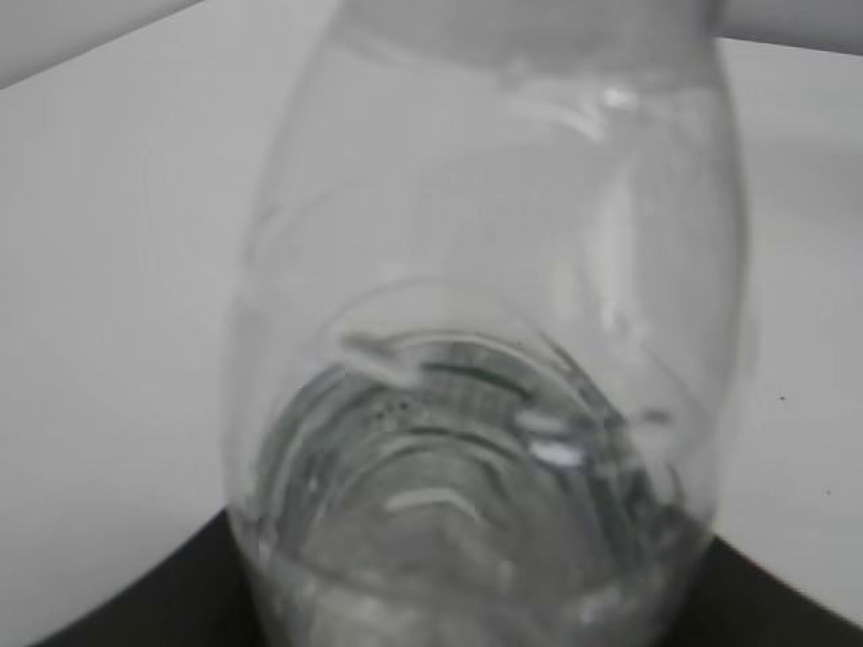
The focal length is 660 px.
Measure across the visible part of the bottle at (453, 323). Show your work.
Physical size ≈ 20.6 cm
Edge pixels: (233, 323), (740, 323)
Size in pixels = 740 - 233 = 507 px
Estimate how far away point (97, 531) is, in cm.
19.0
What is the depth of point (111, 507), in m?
0.20
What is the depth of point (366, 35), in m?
0.47
